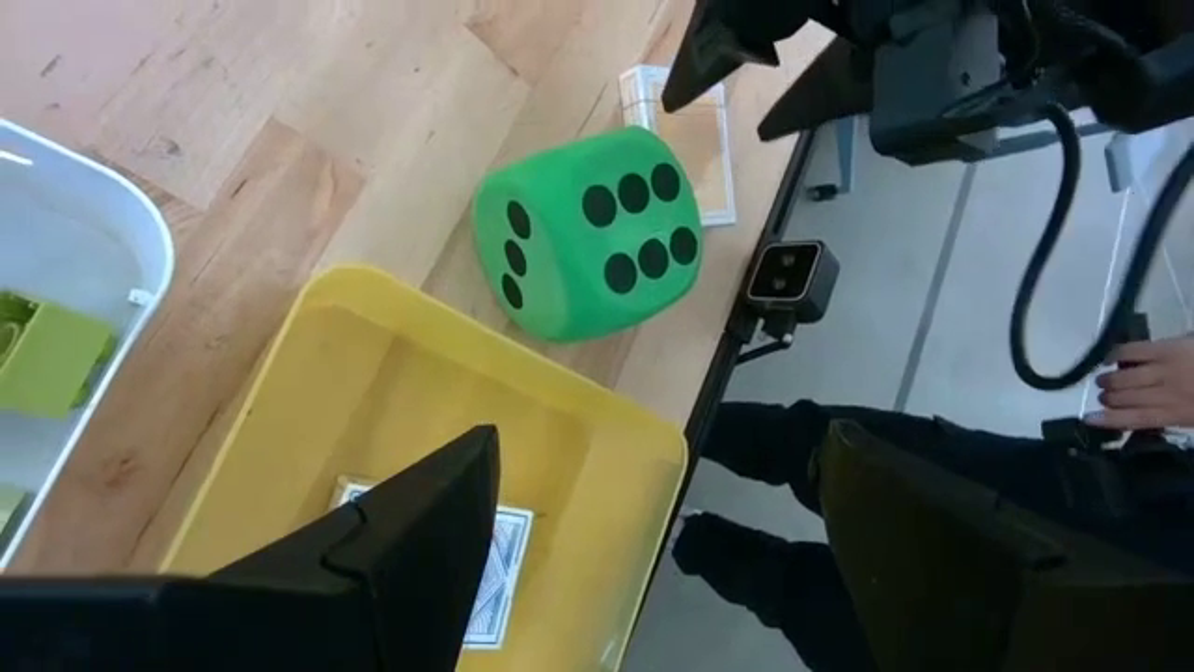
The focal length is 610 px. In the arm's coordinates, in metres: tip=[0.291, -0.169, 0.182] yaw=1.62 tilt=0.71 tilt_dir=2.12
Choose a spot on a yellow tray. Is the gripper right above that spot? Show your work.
Yellow tray: pixel (374, 355)
Where the gripper would land: (362, 374)
Error right in the image ≈ 0.004 m
Error up in the image ≈ 0.008 m
Image right, in the arm's axes = (cos(yaw), sin(yaw)) = (cos(1.62), sin(1.62)) = (-0.049, 0.999)
Image up, in the arm's axes = (-sin(yaw), cos(yaw)) = (-0.999, -0.049)
Move = error right × image right + error up × image up = 0.004 × (-0.049, 0.999) + 0.008 × (-0.999, -0.049) = (-0.008, 0.004) m
Target = tip + move = (0.291, -0.169) + (-0.008, 0.004) = (0.283, -0.165) m
Length of the move = √((-0.008)² + 0.004²) = 0.009 m
Lined up (within 0.02 m)? 0.009 < 0.02, so yes
